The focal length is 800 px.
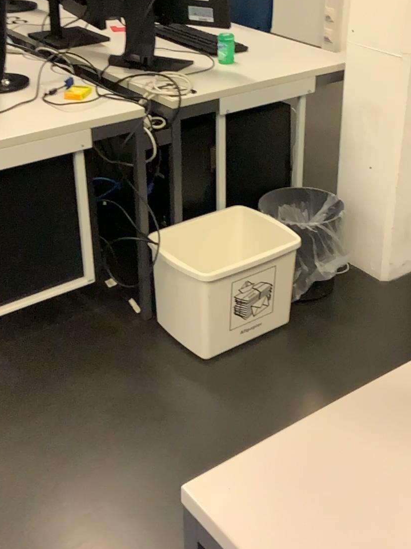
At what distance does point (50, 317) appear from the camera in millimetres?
2665

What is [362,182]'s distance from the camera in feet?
9.14

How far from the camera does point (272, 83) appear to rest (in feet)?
8.45

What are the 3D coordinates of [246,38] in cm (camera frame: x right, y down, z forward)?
(15, -89, 298)

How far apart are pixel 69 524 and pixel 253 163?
4.45 feet

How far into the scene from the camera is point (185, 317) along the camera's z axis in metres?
2.44

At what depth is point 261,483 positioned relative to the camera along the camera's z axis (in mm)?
1030

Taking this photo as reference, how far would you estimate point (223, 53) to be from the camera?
9.09 feet

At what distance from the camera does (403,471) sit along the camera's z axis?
3.43 ft

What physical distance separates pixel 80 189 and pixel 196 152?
0.43m

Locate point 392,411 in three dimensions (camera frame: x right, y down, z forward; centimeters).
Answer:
(26, 19, 115)

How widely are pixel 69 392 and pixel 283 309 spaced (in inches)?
28.0

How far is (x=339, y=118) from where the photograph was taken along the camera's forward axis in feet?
9.08

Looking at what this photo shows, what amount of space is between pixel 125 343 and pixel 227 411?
0.45 metres

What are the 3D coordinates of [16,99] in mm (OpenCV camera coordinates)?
(-556, -514, 2330)

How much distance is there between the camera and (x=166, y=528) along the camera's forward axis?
1911 mm
